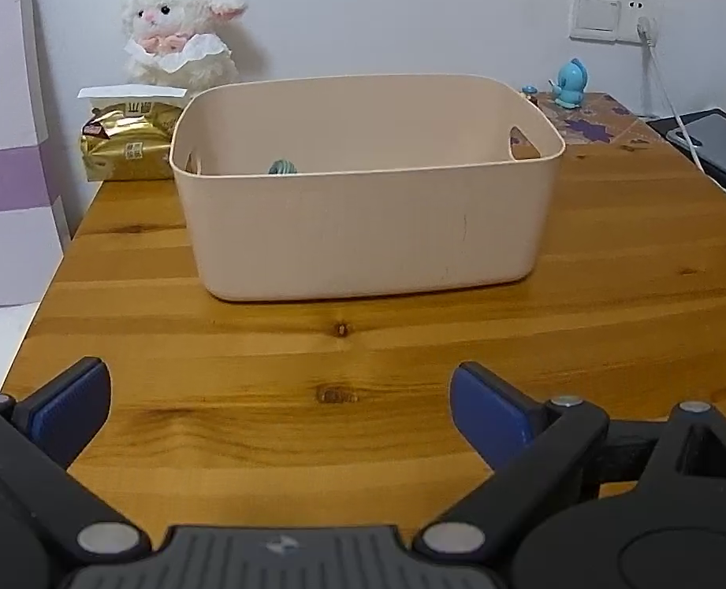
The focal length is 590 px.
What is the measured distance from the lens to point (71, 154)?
30.42 inches

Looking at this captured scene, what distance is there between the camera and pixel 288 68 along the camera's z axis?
2.536 feet

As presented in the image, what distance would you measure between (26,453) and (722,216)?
661mm

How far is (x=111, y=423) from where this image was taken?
34.9cm

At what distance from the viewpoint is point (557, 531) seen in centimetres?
6.5

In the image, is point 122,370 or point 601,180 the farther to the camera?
point 601,180

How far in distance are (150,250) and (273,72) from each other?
387 mm

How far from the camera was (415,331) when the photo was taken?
16.72 inches

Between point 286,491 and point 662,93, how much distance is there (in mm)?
899

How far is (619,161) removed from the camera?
65.3 cm

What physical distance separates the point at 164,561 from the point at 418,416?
0.315 m

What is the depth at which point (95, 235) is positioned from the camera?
1.716 ft

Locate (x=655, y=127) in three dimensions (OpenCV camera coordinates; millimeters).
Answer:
(477, -250, 835)

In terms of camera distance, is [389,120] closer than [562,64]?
Yes

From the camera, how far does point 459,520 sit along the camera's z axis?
69 mm

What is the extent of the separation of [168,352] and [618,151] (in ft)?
1.882

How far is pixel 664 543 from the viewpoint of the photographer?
0.060 meters

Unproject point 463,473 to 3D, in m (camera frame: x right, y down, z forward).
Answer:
(0.060, 0.104, 0.329)

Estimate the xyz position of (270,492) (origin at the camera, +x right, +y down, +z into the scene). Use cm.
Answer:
(-4.9, 11.3, 31.8)

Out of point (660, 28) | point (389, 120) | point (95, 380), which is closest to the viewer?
point (95, 380)

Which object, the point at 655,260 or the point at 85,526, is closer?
the point at 85,526

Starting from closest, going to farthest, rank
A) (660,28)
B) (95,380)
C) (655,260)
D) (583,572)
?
(583,572) < (95,380) < (655,260) < (660,28)

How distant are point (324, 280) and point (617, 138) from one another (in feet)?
1.629
